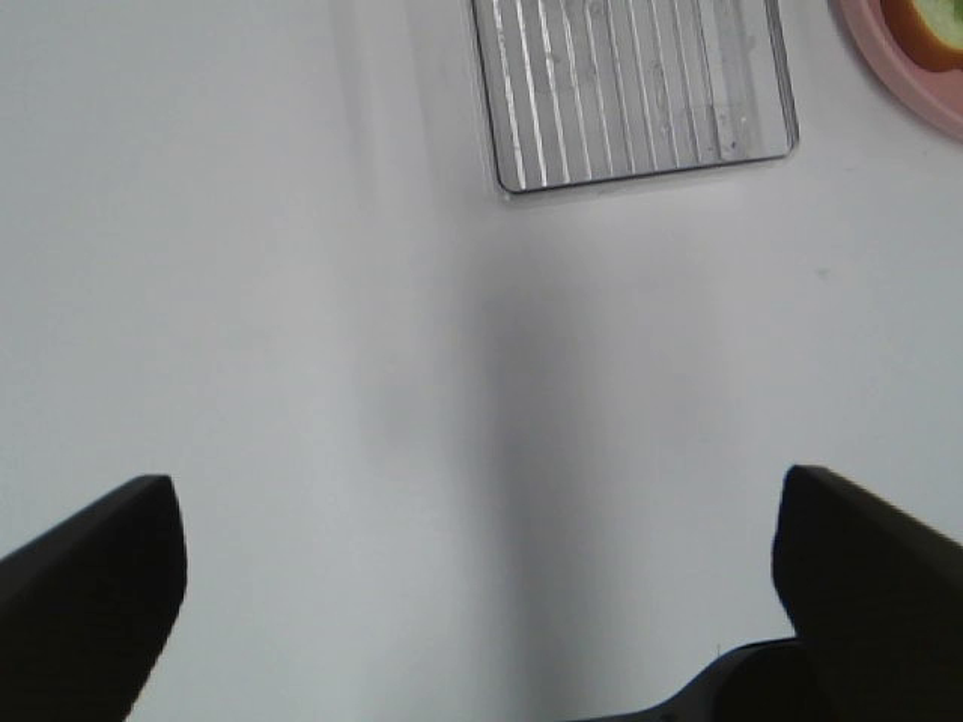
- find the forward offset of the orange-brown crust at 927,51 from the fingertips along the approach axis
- Approx. 275 millimetres.
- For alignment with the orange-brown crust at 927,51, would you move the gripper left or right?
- Right.
